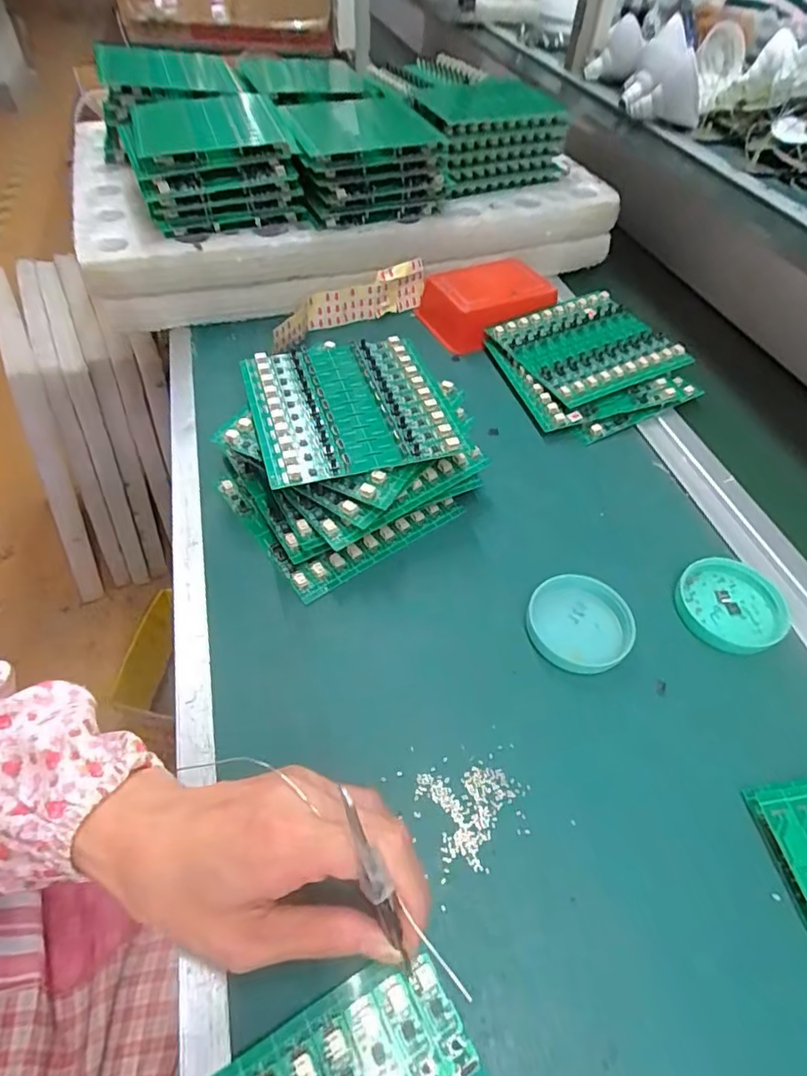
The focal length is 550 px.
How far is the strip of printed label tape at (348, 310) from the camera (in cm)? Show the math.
Edges: (273, 331), (425, 283)
Actual size: about 15.8 cm
Apparent size = sqrt((425 - 273)^2 + (331 - 283)^2) = 159 px
Distance = focal length * actual size / apparent size = 550 * 15.8 / 159 = 54.7 cm
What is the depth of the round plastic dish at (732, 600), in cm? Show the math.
Edges: (675, 606), (787, 606)
Actual size: about 7.3 cm
Apparent size = 787 - 675 = 112 px
Distance = focal length * actual size / apparent size = 550 * 7.3 / 112 = 35.8 cm
